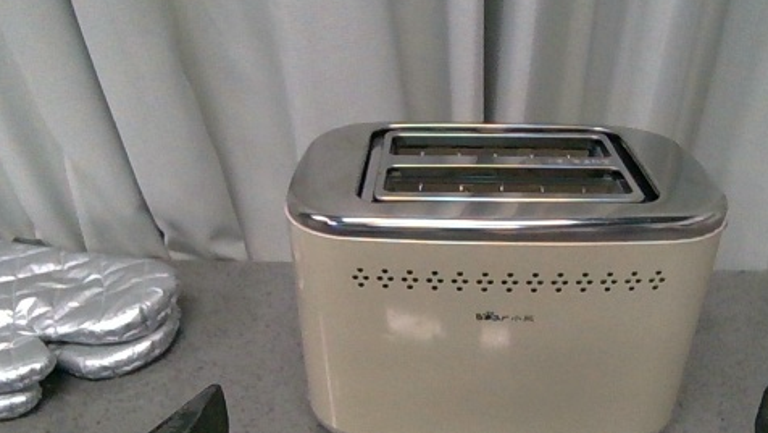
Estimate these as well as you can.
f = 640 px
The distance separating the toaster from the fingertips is 25.0 centimetres.
